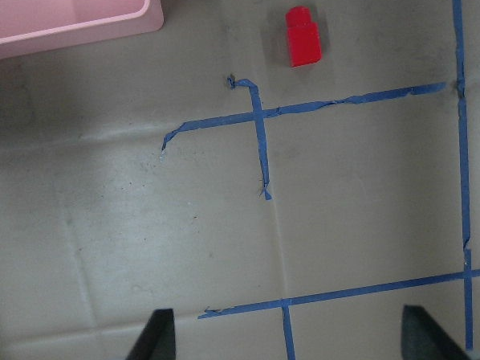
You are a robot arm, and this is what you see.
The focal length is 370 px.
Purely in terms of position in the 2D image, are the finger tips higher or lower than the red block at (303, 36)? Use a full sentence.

The finger tips are lower in the 2D image.

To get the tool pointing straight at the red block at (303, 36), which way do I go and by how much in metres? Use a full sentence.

You point straight at the red block at (303, 36) after moving 0.034m right and 0.181m up.

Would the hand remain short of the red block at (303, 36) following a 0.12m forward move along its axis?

Yes

